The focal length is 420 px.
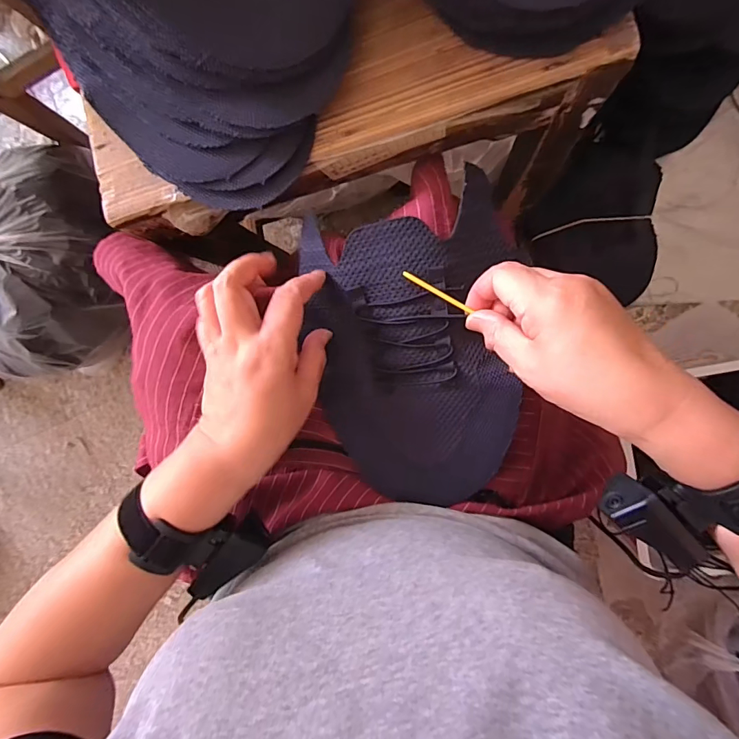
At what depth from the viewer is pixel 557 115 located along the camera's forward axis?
0.356 metres

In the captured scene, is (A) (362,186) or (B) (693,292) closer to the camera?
(A) (362,186)

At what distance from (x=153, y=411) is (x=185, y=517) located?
11.5cm

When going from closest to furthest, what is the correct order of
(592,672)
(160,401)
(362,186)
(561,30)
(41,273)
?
(592,672) < (561,30) < (160,401) < (362,186) < (41,273)

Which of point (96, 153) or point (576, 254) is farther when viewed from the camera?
point (576, 254)

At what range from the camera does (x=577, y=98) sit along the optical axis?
0.335 m

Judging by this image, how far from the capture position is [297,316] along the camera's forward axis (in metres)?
0.295

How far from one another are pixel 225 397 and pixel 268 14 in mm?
255

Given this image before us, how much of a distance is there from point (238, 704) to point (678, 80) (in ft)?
2.637

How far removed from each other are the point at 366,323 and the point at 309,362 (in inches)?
2.13

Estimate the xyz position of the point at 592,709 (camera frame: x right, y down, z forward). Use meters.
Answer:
(0.093, 0.142, 0.174)

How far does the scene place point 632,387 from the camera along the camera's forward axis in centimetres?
22.5

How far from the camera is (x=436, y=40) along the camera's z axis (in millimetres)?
307

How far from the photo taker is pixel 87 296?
65.9 centimetres

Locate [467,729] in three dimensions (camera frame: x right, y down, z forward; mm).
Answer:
(40, 146, 169)

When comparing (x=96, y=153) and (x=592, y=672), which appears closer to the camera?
(x=592, y=672)

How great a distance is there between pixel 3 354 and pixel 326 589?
2.263 feet

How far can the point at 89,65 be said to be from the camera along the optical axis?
30.5 centimetres

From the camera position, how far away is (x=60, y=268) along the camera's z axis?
0.621 metres

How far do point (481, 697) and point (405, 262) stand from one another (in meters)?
0.254

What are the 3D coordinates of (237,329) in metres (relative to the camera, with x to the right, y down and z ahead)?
(-0.090, -0.028, 0.286)

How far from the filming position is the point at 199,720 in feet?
0.610

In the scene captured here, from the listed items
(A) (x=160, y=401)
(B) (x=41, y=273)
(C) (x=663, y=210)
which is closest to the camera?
(A) (x=160, y=401)
